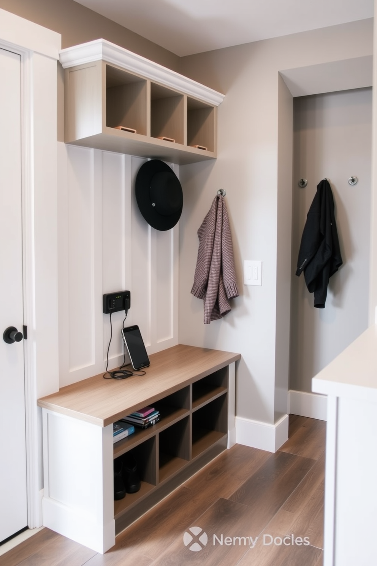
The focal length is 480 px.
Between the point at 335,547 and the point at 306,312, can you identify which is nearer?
the point at 335,547

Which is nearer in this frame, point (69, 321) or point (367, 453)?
point (367, 453)

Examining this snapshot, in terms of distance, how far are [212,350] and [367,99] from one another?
185 centimetres

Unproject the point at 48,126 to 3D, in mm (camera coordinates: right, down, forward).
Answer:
(-615, -686, 2096)

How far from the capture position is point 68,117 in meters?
2.21

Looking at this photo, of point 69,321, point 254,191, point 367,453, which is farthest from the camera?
point 254,191

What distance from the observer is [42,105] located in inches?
81.0

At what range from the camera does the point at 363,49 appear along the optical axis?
2482mm

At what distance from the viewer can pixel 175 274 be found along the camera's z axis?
10.2 feet

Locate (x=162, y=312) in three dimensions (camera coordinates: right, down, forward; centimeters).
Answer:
(-17, 19, 300)

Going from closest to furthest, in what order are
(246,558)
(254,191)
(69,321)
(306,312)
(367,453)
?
(367,453) → (246,558) → (69,321) → (254,191) → (306,312)

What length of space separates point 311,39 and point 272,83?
0.29 m

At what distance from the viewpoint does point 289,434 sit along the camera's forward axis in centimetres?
309

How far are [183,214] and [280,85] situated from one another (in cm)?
96

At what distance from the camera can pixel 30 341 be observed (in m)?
2.11

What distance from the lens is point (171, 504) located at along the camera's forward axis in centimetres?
230

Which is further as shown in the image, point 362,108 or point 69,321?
point 362,108

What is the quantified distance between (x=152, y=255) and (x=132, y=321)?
0.42 m

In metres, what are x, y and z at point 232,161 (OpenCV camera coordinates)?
(0.27, -0.73, 2.88)

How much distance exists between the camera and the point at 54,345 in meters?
2.20

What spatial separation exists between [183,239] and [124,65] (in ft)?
3.97

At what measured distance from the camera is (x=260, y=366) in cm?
288

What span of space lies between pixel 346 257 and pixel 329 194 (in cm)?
42
